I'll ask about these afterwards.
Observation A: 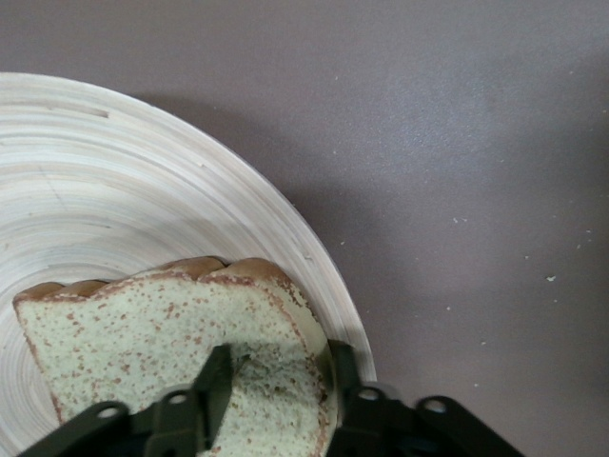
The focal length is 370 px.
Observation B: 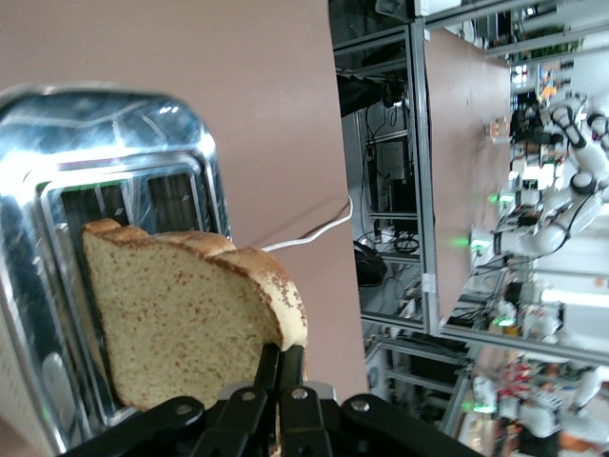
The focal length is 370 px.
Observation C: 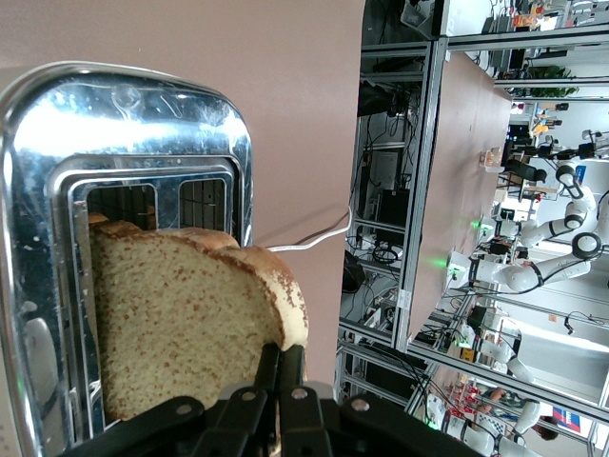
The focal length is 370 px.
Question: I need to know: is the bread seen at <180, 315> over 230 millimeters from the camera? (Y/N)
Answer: N.

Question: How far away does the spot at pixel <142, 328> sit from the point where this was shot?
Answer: 184 millimeters.

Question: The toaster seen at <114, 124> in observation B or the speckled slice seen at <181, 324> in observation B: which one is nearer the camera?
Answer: The speckled slice.

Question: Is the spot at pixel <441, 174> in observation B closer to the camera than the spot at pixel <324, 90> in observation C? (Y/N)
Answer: N.

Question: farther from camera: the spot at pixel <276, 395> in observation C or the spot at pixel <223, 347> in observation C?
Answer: The spot at pixel <223, 347> in observation C.

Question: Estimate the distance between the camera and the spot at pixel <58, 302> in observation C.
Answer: 166 millimeters.

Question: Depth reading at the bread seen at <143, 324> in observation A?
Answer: 162 millimeters.

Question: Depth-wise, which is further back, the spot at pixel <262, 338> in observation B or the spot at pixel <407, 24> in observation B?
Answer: The spot at pixel <407, 24> in observation B.

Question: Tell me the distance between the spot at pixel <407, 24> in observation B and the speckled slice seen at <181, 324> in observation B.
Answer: 1361 millimeters.

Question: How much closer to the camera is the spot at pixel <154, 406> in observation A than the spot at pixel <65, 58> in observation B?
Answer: 239 millimeters.

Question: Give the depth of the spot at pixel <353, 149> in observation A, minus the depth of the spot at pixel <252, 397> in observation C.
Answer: 69 millimeters.

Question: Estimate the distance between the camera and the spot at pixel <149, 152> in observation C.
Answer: 188 millimeters.

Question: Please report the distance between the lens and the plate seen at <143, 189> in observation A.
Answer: 165 millimeters.

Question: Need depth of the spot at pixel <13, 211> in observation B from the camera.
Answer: 178 millimeters.

